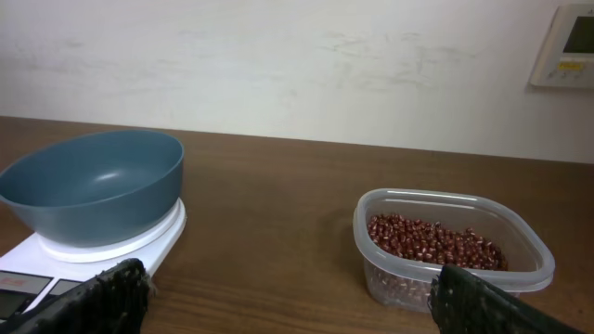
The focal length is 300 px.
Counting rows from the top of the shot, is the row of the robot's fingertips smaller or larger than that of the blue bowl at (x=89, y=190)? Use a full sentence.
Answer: The row number is larger for the robot's fingertips.
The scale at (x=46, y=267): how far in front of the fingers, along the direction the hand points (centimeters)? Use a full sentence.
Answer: The approach depth from the fingertips to the scale at (x=46, y=267) is about 15.0 cm.
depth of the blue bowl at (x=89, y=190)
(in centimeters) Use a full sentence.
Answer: Measured from the camera, the blue bowl at (x=89, y=190) is 36.8 cm away.
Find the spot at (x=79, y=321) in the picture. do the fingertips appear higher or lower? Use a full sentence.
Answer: The fingertips are higher in the picture.
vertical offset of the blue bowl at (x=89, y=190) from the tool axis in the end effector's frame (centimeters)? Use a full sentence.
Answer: The up/down offset of the blue bowl at (x=89, y=190) from the tool axis, in the gripper's own frame, is 10.9 cm down.
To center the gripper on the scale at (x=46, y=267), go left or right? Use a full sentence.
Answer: With the gripper as reference, the scale at (x=46, y=267) sits to the left.
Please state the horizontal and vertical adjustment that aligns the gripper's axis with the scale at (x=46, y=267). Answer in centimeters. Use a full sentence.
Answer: Aligning the claw with the scale at (x=46, y=267) in gripper coordinates takes 24.2 cm left and 13.9 cm down.
